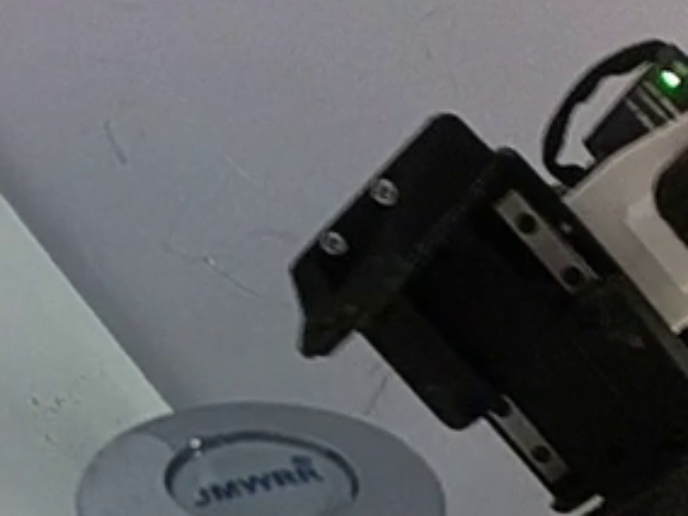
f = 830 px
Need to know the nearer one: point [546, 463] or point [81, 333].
Looks like point [546, 463].

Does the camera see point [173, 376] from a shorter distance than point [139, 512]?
Nope

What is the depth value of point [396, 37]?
I'd say 69.3 centimetres.

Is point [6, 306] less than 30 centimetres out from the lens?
Nope

